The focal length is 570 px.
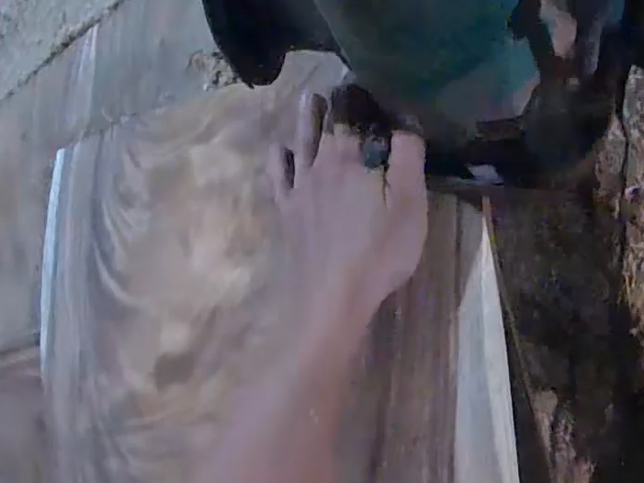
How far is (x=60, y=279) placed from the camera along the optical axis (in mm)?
477

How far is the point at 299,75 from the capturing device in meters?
0.41

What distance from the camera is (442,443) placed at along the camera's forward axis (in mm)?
306

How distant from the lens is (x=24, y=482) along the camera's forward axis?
507mm

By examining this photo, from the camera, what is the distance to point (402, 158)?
31.3 centimetres

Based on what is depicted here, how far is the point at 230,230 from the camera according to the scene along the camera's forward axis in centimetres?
39.9

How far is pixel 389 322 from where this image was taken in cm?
34.0

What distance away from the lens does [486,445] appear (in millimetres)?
294

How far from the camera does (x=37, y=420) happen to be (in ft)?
1.60

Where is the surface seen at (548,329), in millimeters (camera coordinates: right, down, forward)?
(453, 175, 1059)
